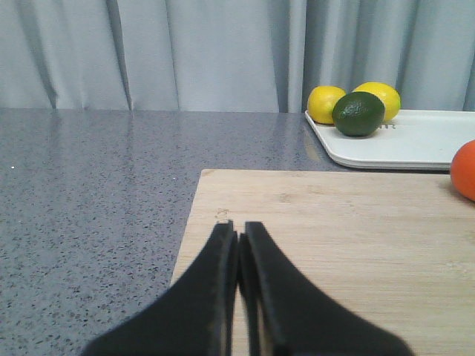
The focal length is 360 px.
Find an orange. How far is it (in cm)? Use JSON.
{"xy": [462, 167], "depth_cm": 31.6}
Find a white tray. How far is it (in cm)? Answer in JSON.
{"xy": [421, 139], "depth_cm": 53.8}
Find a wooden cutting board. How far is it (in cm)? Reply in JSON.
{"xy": [383, 241], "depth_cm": 26.3}
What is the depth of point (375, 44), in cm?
67.7
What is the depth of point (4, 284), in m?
0.236
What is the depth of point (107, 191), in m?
0.365
